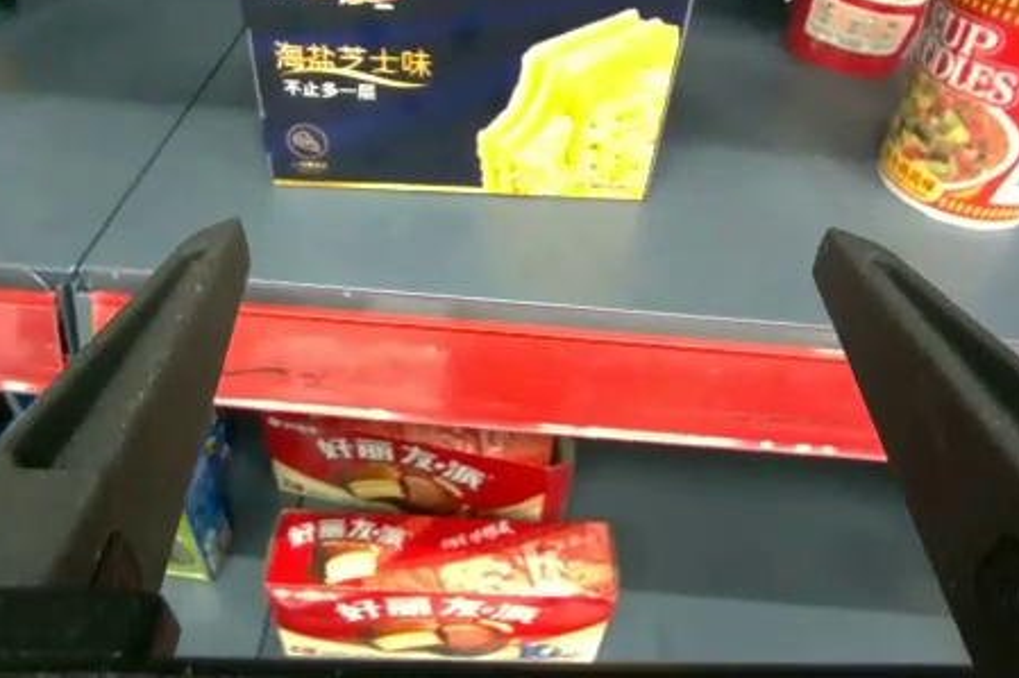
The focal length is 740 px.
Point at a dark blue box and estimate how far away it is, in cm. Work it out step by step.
Pixel: (466, 62)
Edges: (250, 37), (678, 57)
Size in the image = √((678 - 250)² + (57 - 37)²) = 428 px
Actual size ≈ 15.6 cm
Depth = focal length × actual size / size in the image = 740 × 15.6 / 428 = 27.0 cm
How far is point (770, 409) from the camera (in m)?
0.265
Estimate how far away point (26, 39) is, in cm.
40.6
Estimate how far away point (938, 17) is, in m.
0.288
